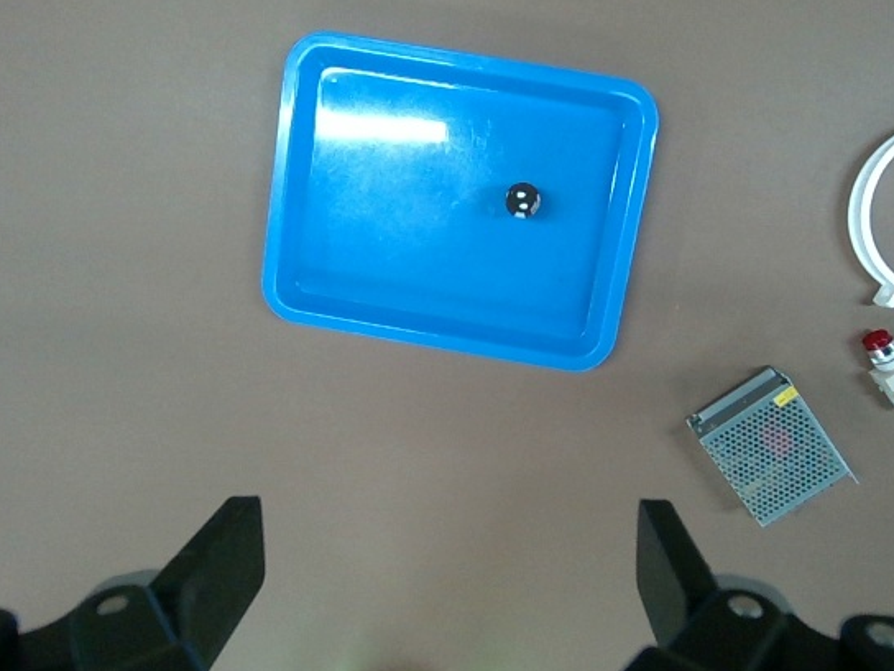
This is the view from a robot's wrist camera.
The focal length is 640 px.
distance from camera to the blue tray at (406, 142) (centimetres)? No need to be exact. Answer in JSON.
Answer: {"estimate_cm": 60}
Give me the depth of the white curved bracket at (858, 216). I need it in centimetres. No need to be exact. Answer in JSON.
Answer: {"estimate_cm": 57}
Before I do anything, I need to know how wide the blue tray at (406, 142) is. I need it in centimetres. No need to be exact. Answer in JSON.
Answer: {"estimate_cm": 33}
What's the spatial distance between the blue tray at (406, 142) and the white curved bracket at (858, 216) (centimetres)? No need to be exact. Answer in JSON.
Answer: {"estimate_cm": 42}
